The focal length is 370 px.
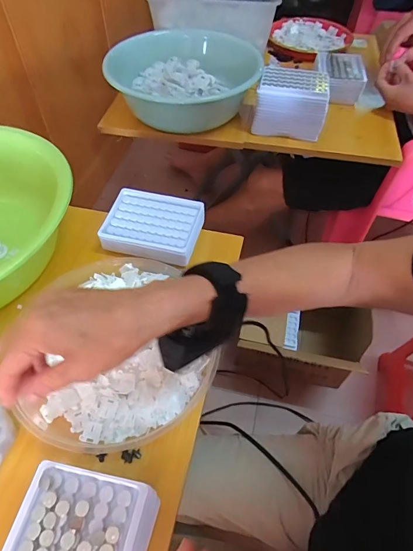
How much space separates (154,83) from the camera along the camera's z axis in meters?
0.716

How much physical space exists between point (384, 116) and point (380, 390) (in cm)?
62.6

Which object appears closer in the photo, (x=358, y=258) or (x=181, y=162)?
(x=358, y=258)

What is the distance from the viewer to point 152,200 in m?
0.555

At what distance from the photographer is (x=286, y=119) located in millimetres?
694

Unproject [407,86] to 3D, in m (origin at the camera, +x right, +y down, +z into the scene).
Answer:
(0.388, -0.364, 0.714)

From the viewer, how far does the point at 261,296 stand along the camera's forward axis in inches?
12.10

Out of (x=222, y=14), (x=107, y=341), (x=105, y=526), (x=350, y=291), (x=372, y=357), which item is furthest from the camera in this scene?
(x=372, y=357)

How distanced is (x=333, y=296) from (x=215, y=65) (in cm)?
64.7

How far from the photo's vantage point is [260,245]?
109.5cm

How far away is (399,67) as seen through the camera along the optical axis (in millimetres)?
758

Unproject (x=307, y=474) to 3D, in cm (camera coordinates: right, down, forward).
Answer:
(11.9, 23.4, 43.6)

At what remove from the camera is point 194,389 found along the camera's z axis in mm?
411

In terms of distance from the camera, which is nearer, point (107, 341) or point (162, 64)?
point (107, 341)

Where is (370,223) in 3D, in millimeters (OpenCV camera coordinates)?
(403, -128, 912)

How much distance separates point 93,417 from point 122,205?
0.304 meters

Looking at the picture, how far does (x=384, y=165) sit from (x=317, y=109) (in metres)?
0.167

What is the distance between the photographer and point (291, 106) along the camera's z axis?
67.2 cm

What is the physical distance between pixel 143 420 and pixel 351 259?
259mm

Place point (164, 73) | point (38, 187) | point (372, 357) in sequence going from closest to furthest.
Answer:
1. point (38, 187)
2. point (164, 73)
3. point (372, 357)

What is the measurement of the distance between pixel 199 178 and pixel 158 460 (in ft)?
3.772

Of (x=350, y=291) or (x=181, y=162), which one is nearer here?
(x=350, y=291)

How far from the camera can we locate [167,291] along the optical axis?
26.9 centimetres
